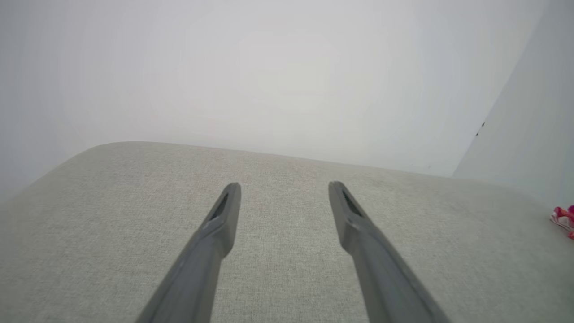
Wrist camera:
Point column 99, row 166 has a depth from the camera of 36.8 centimeters.
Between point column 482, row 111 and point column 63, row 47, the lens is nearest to point column 63, row 47.
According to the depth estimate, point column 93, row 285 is 19.2 centimeters from the camera.
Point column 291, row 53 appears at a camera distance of 54.9 centimeters.
